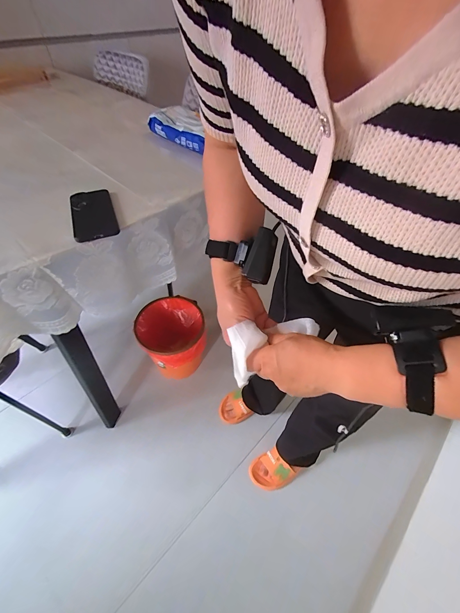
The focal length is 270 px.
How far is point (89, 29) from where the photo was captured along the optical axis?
129.3 cm

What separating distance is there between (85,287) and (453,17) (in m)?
0.562

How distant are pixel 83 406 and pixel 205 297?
0.673 m

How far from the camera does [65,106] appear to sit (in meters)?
1.095

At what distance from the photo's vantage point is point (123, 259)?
552 mm

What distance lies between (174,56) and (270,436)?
1.601 m

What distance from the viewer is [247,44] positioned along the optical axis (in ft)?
0.542

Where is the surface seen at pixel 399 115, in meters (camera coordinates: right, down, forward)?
(0.083, -0.093, 0.131)

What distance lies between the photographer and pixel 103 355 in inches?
45.07

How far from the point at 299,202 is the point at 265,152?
0.045m

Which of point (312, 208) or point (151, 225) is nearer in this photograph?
point (312, 208)

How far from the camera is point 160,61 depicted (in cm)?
110.8

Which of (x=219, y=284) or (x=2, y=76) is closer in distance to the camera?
(x=219, y=284)

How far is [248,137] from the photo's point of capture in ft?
0.685

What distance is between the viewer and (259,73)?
0.171 metres

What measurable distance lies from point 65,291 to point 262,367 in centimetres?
40.5

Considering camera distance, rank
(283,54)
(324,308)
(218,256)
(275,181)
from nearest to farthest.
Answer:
(283,54) → (275,181) → (218,256) → (324,308)

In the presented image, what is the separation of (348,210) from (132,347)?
1209 millimetres

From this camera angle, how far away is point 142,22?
1.397 meters

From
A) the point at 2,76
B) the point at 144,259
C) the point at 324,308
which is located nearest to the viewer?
the point at 324,308

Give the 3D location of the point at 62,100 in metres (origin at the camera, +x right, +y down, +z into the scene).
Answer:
(-0.678, -0.832, 1.088)

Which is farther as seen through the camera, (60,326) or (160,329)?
(160,329)

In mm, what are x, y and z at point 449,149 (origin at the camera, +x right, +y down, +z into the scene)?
(99, -71, 122)
